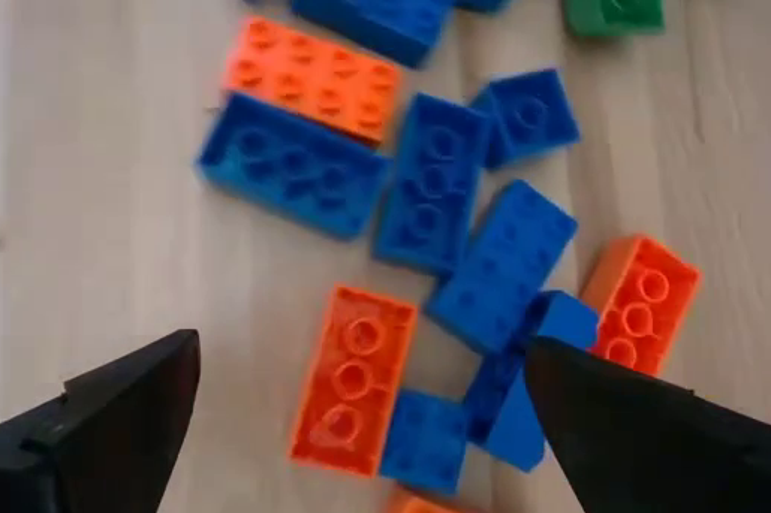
hand lined up w/ the blue block at pixel [273, 157] to within 22 mm?
No
How far would the fingers have to move in a straight line to touch the small orange block at pixel [642, 284] (millimeters)? Roughly is fine. Digits only.
145
If the end effector travels 200 mm straight along where it's pointed, does it stop short of the blue block at pixel [273, 157]?
No
